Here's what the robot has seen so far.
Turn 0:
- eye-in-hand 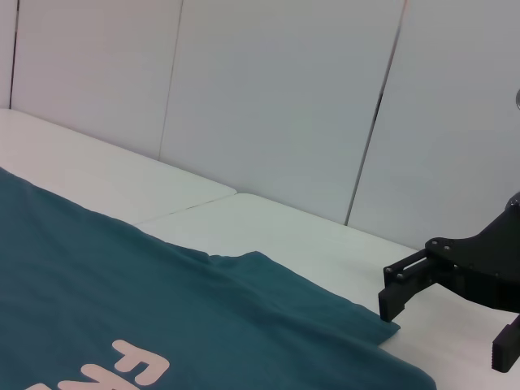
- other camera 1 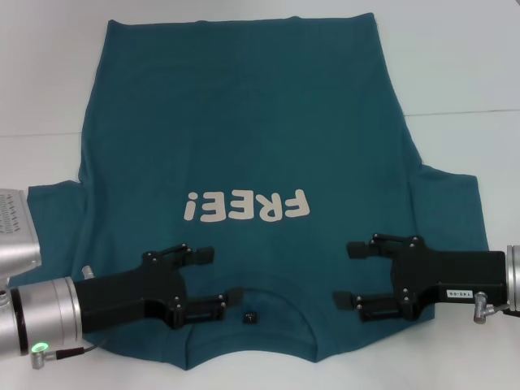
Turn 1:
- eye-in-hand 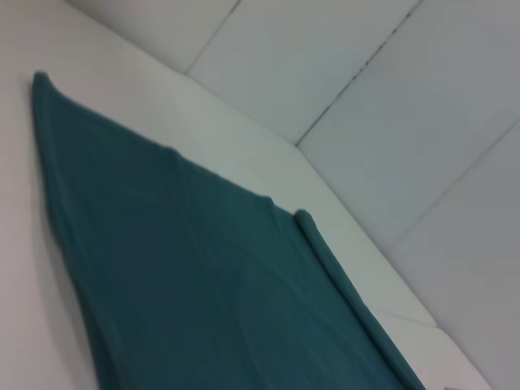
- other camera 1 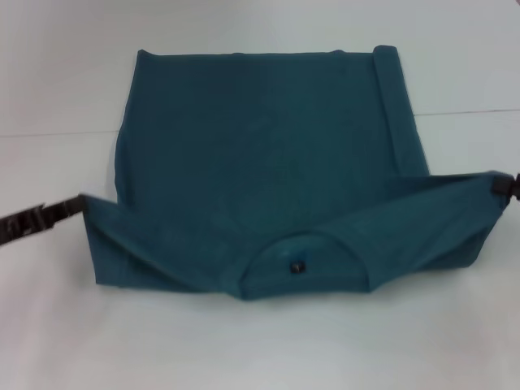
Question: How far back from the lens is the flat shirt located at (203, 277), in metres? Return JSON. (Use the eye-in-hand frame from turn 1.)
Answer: {"answer_m": 0.465}

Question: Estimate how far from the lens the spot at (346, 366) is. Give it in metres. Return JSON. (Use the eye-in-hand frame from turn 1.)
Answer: {"answer_m": 0.526}

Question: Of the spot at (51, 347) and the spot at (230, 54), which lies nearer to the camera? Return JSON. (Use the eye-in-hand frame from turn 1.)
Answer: {"answer": "spot at (51, 347)"}

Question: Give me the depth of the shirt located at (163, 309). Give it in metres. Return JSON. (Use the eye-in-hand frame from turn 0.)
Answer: {"answer_m": 0.432}

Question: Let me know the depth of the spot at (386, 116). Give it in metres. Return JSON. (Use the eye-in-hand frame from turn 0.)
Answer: {"answer_m": 0.767}

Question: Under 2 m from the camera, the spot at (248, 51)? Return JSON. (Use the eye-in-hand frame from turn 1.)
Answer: {"answer": true}

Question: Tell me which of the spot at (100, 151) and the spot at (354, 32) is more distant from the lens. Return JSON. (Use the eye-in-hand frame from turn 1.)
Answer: {"answer": "spot at (354, 32)"}

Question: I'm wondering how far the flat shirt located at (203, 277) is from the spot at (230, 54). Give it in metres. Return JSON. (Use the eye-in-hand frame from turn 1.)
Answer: {"answer_m": 0.697}

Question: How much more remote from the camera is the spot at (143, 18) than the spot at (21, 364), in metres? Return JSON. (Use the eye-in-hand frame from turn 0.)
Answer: {"answer_m": 0.599}

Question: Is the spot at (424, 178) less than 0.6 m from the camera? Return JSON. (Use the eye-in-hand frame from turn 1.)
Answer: {"answer": false}

